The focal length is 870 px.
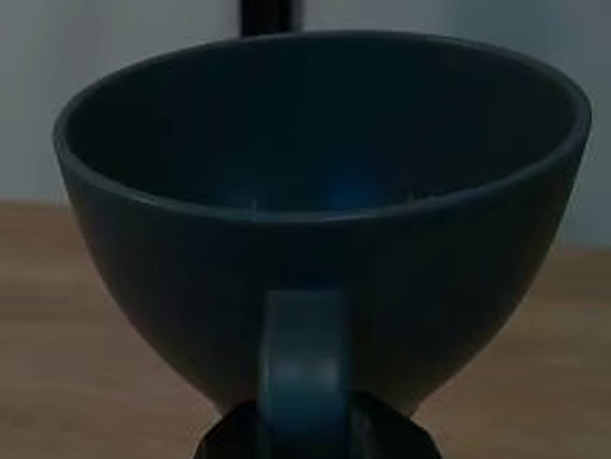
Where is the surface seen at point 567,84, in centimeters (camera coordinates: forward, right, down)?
(15.1, 4.3, -2.3)

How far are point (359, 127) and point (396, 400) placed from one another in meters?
0.08

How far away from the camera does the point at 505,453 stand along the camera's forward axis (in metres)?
0.33

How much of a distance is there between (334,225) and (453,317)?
0.03 meters

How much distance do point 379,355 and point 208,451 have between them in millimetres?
38

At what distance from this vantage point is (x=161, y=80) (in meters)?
0.18

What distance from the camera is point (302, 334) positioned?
0.11m

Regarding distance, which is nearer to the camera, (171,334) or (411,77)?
(171,334)

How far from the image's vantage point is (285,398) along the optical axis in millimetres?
101

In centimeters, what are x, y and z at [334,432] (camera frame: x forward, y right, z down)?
(10.1, 0.3, 2.4)

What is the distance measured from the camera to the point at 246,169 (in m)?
0.19

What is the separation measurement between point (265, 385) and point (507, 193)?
0.134 feet

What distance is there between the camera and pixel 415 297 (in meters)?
0.12

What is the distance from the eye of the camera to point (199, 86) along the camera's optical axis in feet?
0.60

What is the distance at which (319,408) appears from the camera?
0.330 feet
